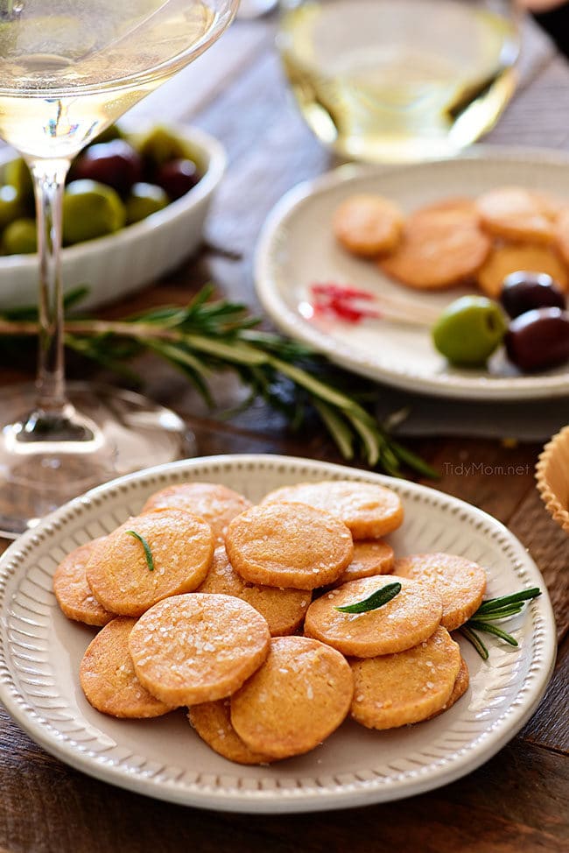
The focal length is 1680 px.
Along the camera's viewing axis, the rosemary sprig at (x=495, y=616) is 464 millimeters out.
The camera is separated from the dark purple olive at (x=109, y=165) by 680 millimeters.
The distance between the camera and the green olive at (x=469, y=330) comes out to 597 millimeters.
Comparing the wine glass stem at (x=51, y=284) with the stack of cheese crackers at (x=267, y=617), the nearer to the camera is the stack of cheese crackers.
The round cheese cracker at (x=349, y=504) appears at a camera distance of 489 millimeters.
